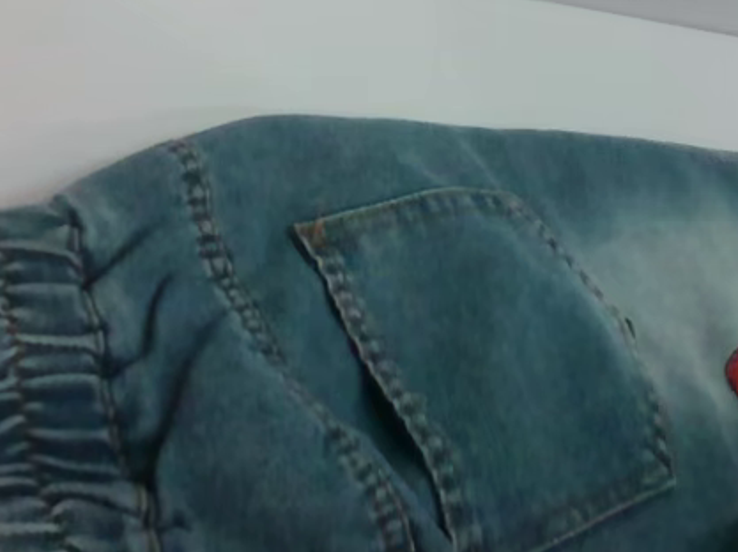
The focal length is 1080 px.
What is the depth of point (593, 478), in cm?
34.3
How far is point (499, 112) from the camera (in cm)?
44.8
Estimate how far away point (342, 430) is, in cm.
28.6
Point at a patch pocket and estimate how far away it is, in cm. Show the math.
Pixel: (498, 351)
Opposite edges: (420, 193), (587, 525)
Apparent span = √((587 − 420)² + (525 − 193)²) = 372 px
Physical span ≈ 11.9 cm
Distance = focal length × physical span ÷ apparent span = 1080 × 11.9 ÷ 372 = 34.5 cm
